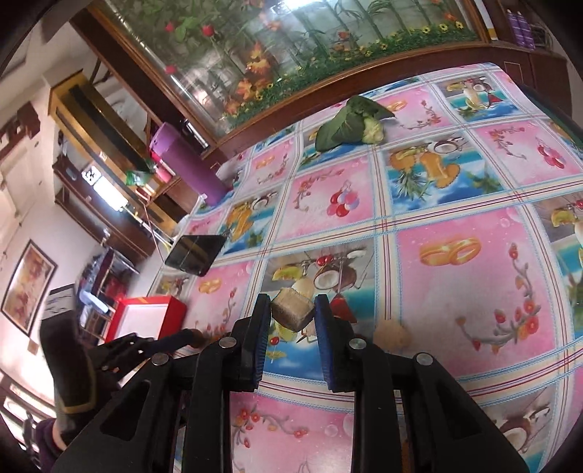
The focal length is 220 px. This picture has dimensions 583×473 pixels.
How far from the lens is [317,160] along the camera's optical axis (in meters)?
0.346

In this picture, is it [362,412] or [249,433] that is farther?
[249,433]

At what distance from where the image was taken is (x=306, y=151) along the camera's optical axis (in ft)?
1.286

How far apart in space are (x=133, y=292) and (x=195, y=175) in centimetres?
341.7

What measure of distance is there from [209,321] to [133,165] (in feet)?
7.034

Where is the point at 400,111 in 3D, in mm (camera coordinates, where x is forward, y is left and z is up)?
(293, -184, 221)

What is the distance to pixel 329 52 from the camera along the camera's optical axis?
31.83 inches

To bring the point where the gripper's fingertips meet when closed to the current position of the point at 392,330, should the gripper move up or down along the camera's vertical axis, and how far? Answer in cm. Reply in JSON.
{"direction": "down", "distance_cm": 1.9}

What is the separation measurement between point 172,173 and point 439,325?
6.246 ft

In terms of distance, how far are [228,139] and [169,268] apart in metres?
1.098

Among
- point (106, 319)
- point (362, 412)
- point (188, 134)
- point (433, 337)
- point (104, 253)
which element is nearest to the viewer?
point (362, 412)

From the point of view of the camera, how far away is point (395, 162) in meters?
0.239

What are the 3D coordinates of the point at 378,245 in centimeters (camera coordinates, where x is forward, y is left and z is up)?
(18.6, -7.8, -0.2)

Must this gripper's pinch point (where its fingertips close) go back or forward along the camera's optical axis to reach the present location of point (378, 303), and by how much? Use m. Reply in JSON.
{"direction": "forward", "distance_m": 0.026}

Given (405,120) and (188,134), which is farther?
(188,134)

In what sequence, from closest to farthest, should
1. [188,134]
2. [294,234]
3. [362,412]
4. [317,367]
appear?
[362,412]
[317,367]
[294,234]
[188,134]

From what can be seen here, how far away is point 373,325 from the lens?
14.6 cm

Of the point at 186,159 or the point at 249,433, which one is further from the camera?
the point at 186,159

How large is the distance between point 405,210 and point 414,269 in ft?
0.211

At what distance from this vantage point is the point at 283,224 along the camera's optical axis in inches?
11.24

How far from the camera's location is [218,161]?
138.5 cm

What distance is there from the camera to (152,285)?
1.316 ft

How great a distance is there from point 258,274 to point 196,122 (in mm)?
1367

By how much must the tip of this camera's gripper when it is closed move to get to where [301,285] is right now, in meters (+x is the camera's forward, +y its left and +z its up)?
(0.079, -0.010, -0.003)

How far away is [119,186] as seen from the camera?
1.726 m

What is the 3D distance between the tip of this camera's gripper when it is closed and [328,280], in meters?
0.073

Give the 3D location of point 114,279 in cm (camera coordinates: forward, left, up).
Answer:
(316.0, 323.7, -66.7)
